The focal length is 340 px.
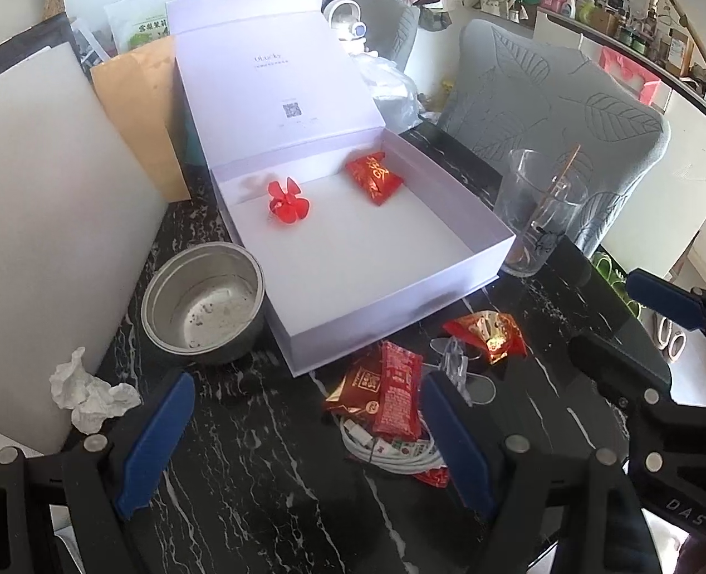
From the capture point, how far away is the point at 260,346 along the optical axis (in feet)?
0.88

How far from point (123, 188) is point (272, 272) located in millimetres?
185

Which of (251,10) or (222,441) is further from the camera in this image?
(251,10)

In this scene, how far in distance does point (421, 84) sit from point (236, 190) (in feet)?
7.36

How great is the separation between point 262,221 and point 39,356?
0.851 feet

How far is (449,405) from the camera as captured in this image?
0.310 feet

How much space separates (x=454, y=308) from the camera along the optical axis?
305 millimetres

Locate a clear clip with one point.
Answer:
(460, 373)

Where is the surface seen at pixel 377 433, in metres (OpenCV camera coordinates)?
(0.019, 0.099, 0.217)

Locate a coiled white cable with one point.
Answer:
(393, 451)

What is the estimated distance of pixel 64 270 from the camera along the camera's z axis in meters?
0.20

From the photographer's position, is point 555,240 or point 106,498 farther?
point 555,240

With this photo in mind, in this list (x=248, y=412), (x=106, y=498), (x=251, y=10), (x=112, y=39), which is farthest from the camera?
(x=112, y=39)

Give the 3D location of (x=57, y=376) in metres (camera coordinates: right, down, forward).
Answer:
(-0.217, 0.071, 0.178)

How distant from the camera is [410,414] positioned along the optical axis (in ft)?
0.74

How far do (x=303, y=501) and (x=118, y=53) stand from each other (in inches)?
31.84

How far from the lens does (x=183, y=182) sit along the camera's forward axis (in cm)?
35.1

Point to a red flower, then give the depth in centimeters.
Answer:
[288, 201], 34.0 centimeters

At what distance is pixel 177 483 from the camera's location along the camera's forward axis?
191mm

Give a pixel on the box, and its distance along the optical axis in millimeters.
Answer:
(365,253), 336 millimeters

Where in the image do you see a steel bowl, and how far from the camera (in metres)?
[204, 303], 0.283 metres

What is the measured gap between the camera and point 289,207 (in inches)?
13.34

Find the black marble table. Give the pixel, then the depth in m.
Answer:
(265,531), 0.181 m
